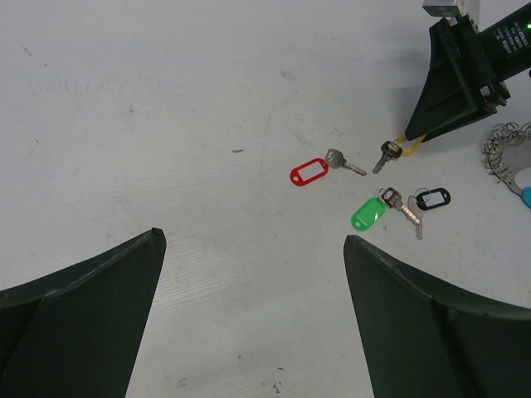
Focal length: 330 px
Query: If the gripper fingers can only open to 4cm, is the green tag too wide to fit between them? Return JSON.
Result: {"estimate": false}
Query: Does the blue segment appear to the left or to the right of the green tag in the frame? Return JSON.
Result: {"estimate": "right"}
